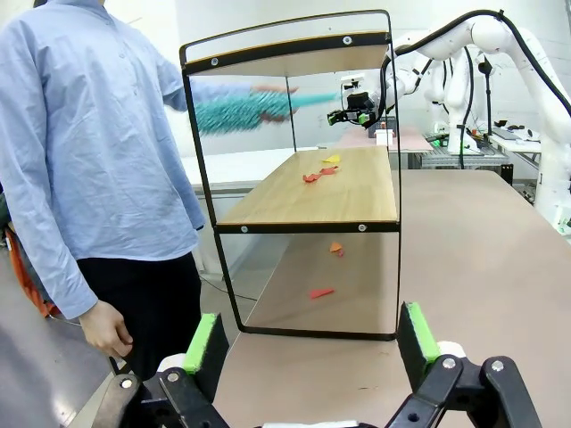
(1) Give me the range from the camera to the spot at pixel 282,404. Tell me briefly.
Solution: Estimated at 30.5 cm.
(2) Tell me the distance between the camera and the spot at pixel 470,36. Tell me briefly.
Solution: Estimated at 65.9 cm.
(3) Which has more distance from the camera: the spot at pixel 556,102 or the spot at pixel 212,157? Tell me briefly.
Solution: The spot at pixel 212,157 sits farther back.
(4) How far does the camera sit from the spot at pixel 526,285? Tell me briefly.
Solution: 40.6 cm, roughly.
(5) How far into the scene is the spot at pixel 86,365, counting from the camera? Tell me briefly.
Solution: The depth is 138.9 cm.
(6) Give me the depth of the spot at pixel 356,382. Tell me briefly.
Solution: Depth: 31.9 cm.
